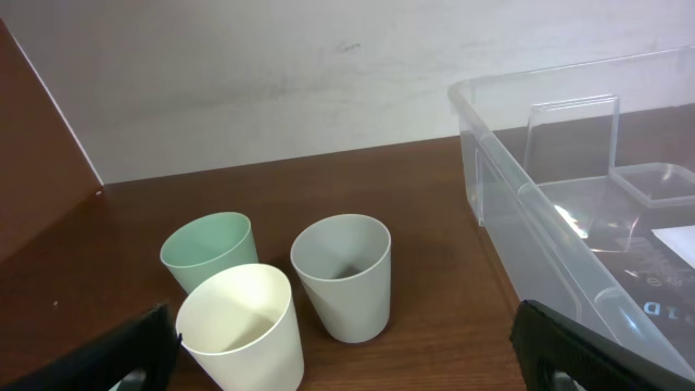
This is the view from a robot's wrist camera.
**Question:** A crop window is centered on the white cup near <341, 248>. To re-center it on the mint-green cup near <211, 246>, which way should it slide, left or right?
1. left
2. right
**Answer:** 1

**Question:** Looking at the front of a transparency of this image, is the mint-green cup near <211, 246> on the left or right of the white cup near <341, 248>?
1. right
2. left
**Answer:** 2

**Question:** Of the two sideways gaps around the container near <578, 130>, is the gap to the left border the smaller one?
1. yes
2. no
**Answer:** 2

